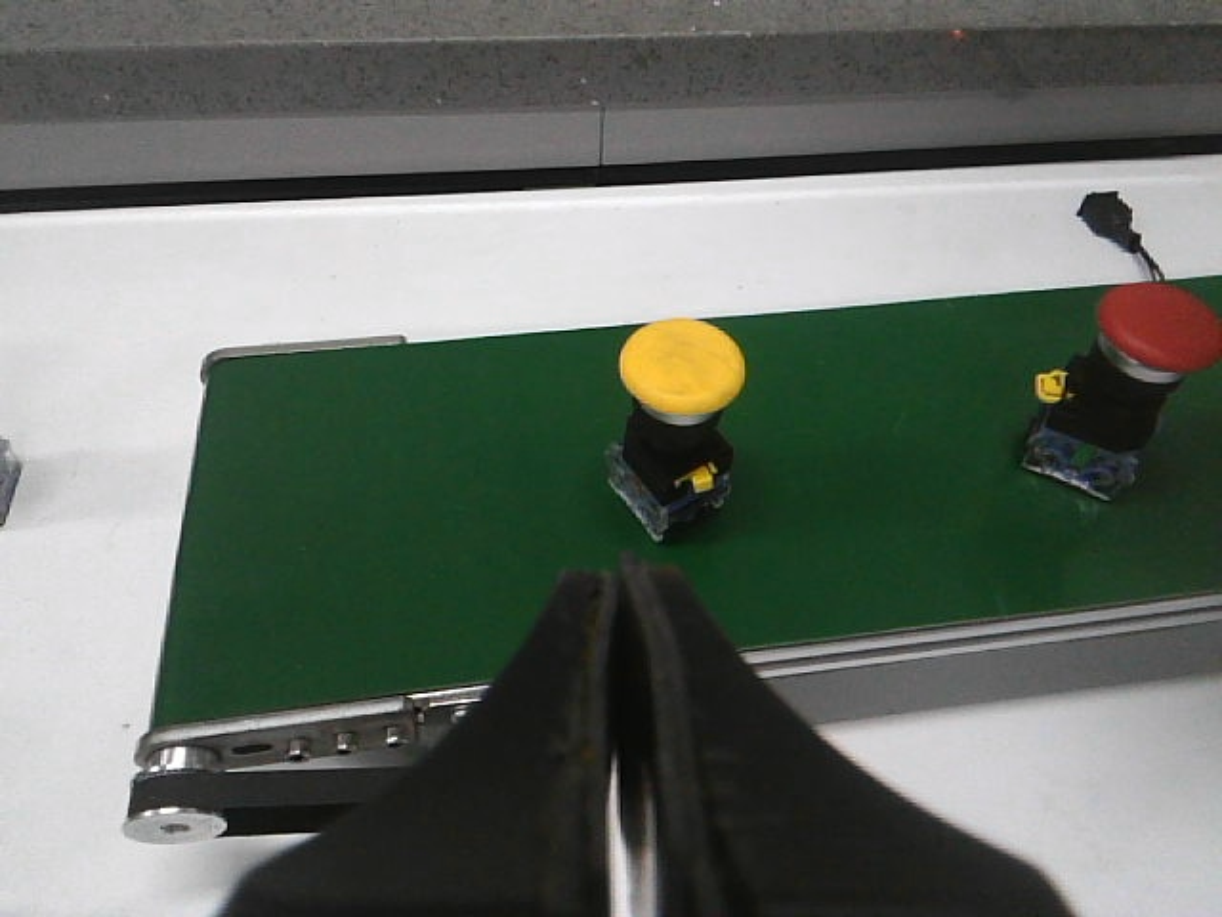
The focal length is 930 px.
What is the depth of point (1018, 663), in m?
0.339
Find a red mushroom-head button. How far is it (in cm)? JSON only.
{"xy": [1156, 323], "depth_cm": 29.4}
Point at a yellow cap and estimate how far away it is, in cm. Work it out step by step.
Position in the image: (680, 363)
Opposite edges: (619, 367), (743, 367)
Size in the image = 743 - 619 = 124 px
Real size ≈ 3.7 cm
Depth = focal length × real size / size in the image = 930 × 3.7 / 124 = 27.8 cm
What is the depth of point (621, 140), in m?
0.543
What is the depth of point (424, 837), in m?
0.062
